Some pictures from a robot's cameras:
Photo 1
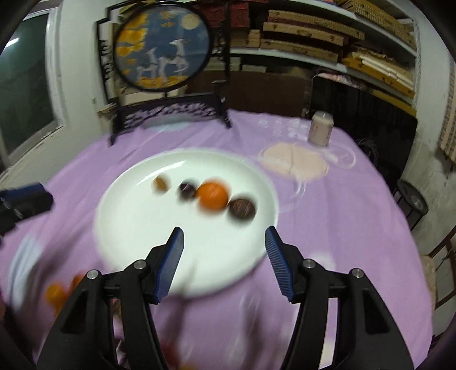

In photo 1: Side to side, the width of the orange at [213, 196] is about 5 centimeters.
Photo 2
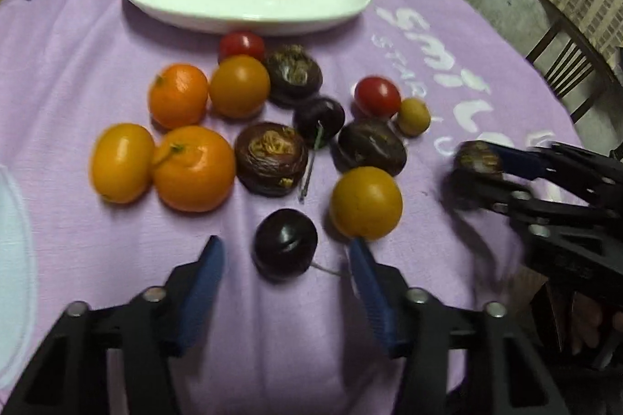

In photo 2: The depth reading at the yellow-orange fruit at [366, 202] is 12 centimeters.
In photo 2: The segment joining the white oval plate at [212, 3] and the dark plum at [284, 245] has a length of 23 centimeters.
